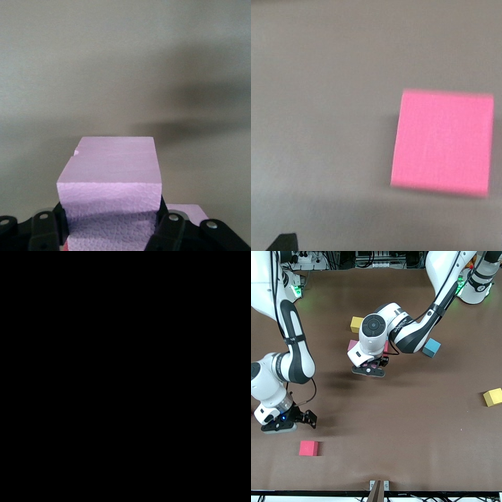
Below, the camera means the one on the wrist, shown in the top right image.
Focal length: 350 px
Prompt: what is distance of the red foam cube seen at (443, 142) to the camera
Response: The red foam cube seen at (443, 142) sits about 0.214m away.

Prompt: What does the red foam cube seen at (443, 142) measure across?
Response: About 0.060m, judging by the image.

